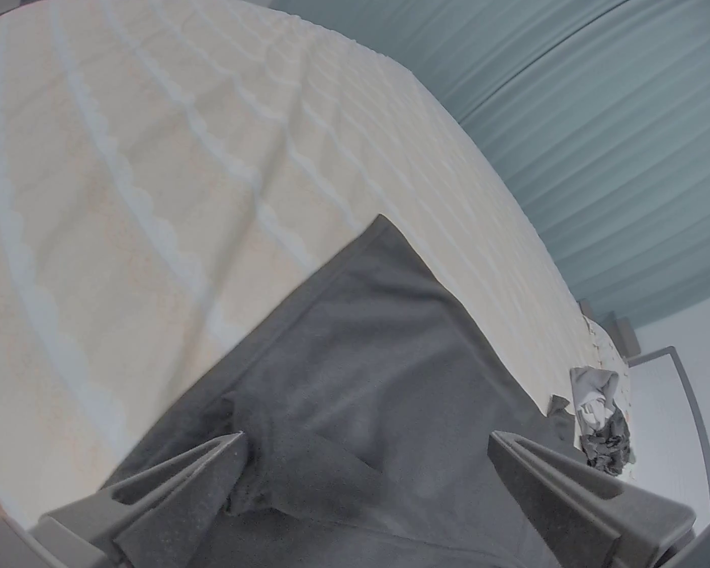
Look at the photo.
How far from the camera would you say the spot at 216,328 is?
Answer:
Looks like 13.0 cm.
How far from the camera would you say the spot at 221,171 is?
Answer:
Looks like 17.7 cm.
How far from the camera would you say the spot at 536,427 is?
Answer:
Looks like 28.0 cm.
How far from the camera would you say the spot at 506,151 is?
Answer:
Looks like 124.9 cm.
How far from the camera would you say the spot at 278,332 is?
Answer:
Looks like 14.8 cm.
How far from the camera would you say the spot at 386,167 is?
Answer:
Looks like 34.0 cm.
